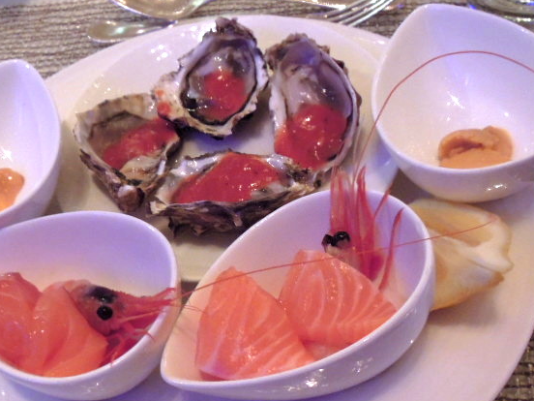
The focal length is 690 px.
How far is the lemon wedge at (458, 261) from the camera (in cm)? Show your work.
Endpoints: (436, 199), (436, 310)
Actual size ≈ 4.3 cm
Size in pixels = 310 − 199 = 111 px
Distance = focal length × actual size / size in pixels = 690 × 4.3 / 111 = 26.7 cm
